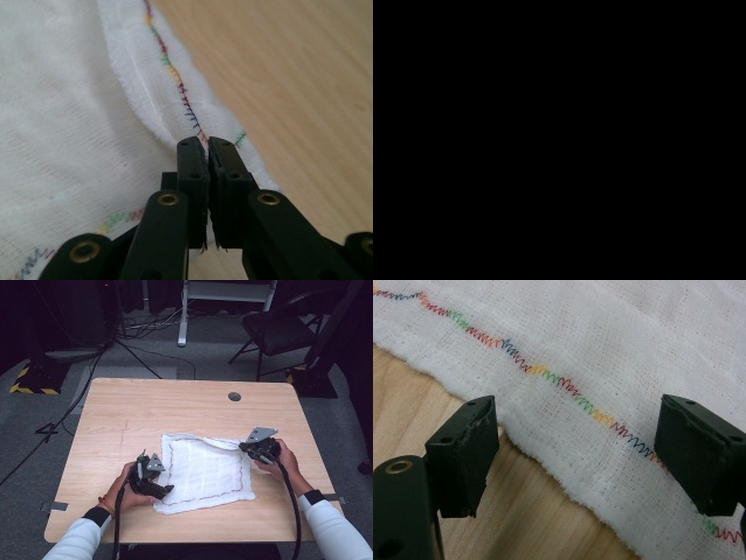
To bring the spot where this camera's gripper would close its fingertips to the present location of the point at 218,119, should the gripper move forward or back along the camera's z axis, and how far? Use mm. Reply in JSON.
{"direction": "forward", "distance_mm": 23}

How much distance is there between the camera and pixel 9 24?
0.134m

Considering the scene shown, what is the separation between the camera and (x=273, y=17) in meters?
0.206

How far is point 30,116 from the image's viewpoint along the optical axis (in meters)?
0.119

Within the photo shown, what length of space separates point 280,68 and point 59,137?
0.153 metres

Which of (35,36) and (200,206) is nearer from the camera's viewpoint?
(200,206)

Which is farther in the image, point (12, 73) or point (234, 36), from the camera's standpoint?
point (234, 36)

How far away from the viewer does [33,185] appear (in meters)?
0.109

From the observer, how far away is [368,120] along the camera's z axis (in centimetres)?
18.9

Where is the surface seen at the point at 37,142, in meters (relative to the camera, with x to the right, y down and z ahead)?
(-0.069, 0.001, 0.116)

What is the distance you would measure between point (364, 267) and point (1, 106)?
0.471ft

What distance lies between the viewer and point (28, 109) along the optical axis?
0.392 feet

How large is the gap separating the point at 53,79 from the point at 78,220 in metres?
0.077

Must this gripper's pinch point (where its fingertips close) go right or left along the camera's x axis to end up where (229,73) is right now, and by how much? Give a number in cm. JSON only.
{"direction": "right", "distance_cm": 2.1}

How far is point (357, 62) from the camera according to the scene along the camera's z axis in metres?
0.214

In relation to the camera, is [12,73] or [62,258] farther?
[12,73]

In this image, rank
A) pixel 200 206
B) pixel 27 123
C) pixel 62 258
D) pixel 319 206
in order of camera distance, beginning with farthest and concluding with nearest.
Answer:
pixel 319 206 → pixel 27 123 → pixel 200 206 → pixel 62 258

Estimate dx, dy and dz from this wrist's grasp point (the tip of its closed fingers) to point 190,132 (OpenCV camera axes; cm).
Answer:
(-0.5, -1.0, 0.6)

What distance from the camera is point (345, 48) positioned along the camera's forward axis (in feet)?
0.715

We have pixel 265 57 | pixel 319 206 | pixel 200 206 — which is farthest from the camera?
pixel 265 57

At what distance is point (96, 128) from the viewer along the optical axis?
127 millimetres

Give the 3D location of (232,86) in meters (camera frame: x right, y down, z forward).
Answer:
(0.030, -0.034, 0.165)

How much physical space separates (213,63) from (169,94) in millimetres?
56

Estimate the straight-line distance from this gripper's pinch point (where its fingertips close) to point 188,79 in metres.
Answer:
0.050

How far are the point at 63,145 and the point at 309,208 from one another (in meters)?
0.136

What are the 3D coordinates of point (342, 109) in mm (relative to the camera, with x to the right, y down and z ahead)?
(114, -23, 186)

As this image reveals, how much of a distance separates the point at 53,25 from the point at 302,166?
168 millimetres
